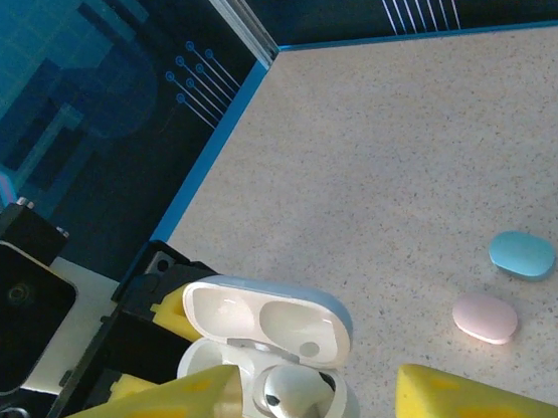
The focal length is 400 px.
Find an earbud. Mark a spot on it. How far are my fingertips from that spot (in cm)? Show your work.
Where the fingertips would meet: at (317, 384), depth ≈ 9.3 cm
Earbud: at (298, 389), depth ≈ 10.6 cm
Ahead = object depth - fingertip depth = 10.6 - 9.3 = 1.3 cm
Right of the fingertips ≈ -0.5 cm
Down from the fingertips ≈ 0.6 cm
Straight-line distance = sqrt(ahead^2 + right^2 + down^2) = sqrt(1.3^2 + (-0.5)^2 + 0.6^2) = 1.5 cm
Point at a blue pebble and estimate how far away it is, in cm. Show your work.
Location: (524, 254)
Opposite edges: (515, 275), (530, 235)
Size in the image = sqrt((530 - 515)^2 + (275 - 235)^2) = 43 px
Real size ≈ 4.3 cm
Depth = focal length * real size / size in the image = 400 * 4.3 / 43 = 40.0 cm
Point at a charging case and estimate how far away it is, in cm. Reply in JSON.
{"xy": [257, 327], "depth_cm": 11.8}
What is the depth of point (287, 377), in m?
0.108
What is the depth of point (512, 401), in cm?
7.0
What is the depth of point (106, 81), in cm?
66.8
